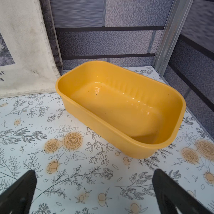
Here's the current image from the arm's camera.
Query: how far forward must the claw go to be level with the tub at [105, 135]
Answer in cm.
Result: 11.5cm
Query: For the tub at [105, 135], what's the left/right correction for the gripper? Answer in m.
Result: right by 0.021m
